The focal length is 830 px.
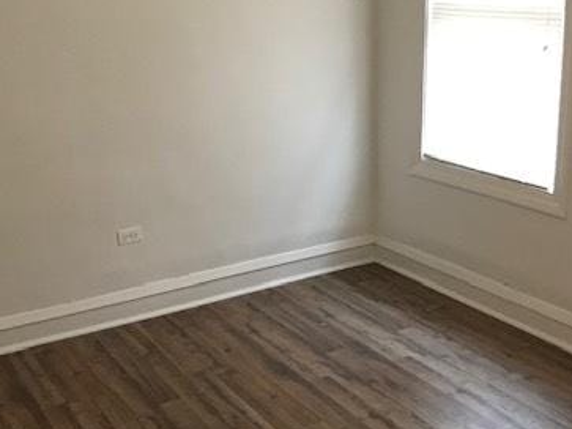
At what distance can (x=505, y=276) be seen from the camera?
3933 mm

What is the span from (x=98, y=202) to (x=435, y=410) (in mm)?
1781

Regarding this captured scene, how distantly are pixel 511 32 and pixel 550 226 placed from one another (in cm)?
89

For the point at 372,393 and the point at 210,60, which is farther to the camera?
the point at 210,60

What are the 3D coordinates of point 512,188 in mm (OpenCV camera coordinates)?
(1031, -118, 3799)

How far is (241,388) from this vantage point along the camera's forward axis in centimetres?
339

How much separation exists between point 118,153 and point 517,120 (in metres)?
1.83

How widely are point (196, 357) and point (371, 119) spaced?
172cm

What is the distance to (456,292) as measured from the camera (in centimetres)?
422

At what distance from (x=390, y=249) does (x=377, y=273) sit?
0.16 meters

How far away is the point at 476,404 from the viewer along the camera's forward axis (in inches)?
127

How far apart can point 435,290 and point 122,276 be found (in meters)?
1.60

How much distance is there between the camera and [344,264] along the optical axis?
467 cm

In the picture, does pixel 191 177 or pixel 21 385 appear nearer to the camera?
pixel 21 385

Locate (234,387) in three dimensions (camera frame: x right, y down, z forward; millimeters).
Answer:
(-213, 707, 3407)

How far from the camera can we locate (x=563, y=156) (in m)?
3.50

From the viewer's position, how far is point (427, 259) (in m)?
4.38

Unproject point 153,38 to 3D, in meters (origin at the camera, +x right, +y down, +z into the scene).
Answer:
(-0.61, -0.81, 3.82)

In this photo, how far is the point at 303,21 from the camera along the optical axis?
4239 millimetres

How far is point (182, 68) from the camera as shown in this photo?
3928 mm

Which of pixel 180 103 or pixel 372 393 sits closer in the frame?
pixel 372 393
